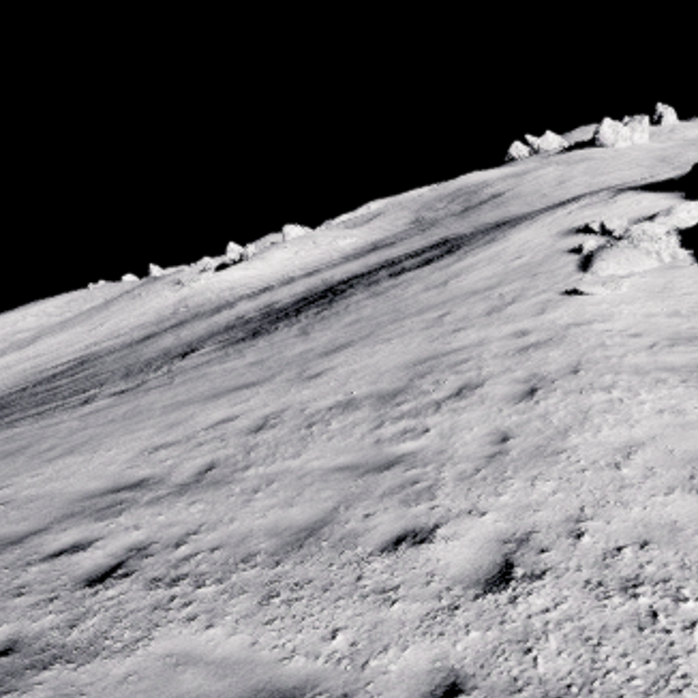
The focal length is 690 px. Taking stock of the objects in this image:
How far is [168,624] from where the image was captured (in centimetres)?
574

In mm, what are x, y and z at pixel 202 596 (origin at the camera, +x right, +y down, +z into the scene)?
(-1392, 2341, 6099)

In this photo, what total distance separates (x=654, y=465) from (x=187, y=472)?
6.05 m

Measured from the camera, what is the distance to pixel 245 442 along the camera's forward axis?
33.6 ft

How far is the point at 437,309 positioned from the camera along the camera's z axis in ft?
50.3

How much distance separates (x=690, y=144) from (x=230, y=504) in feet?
220

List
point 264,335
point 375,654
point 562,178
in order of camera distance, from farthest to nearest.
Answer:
1. point 562,178
2. point 264,335
3. point 375,654

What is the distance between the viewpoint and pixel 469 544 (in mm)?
6068

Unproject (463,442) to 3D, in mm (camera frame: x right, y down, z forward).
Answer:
(1375, 1179, 8367)

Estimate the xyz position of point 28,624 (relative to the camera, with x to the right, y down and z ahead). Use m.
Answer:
(-3.14, 2.69, 6.17)

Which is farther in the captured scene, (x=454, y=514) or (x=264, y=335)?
(x=264, y=335)

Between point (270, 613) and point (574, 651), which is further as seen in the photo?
point (270, 613)

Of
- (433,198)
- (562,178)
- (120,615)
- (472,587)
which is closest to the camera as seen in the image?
(472,587)

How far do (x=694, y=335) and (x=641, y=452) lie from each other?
4.42 meters

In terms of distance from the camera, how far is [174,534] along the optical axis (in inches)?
298

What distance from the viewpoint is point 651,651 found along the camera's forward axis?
4.48 m

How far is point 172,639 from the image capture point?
549 centimetres

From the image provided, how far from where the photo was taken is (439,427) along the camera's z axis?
29.5ft

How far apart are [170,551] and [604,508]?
4.45 meters

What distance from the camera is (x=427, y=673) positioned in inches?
181

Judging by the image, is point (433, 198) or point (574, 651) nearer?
point (574, 651)

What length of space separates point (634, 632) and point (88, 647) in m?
4.46

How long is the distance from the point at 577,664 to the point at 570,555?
1.30m
